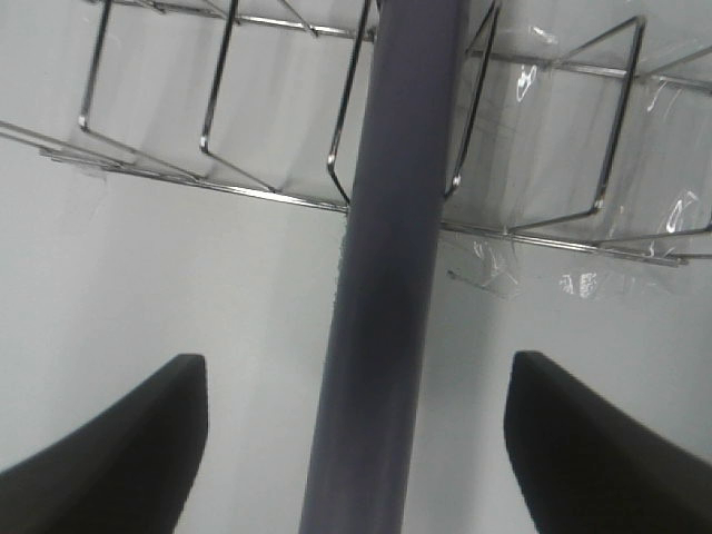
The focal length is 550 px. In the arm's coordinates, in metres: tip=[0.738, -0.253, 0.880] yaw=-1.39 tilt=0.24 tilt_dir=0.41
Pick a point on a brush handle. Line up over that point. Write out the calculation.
Brush handle: at (389, 279)
Going straight down, the gripper lands at: (362, 323)
Gap right in the picture ≈ 0.009 m
Gap up in the picture ≈ 0.014 m
Picture right, in the arm's axes = (cos(yaw), sin(yaw)) = (cos(-1.39), sin(-1.39)) = (0.180, -0.984)
Picture up, in the arm's axes = (-sin(yaw), cos(yaw)) = (0.984, 0.180)
Move = gap right * picture right + gap up * picture up = 0.009 * (0.180, -0.984) + 0.014 * (0.984, 0.180) = (0.015, -0.006) m
New position = tip + move = (0.738, -0.253) + (0.015, -0.006) = (0.753, -0.259) m
Length of the move = sqrt(0.015^2 + (-0.006)^2) = 0.016 m
Lined up before the move (within 0.02 m)? 0.016 < 0.02, so yes
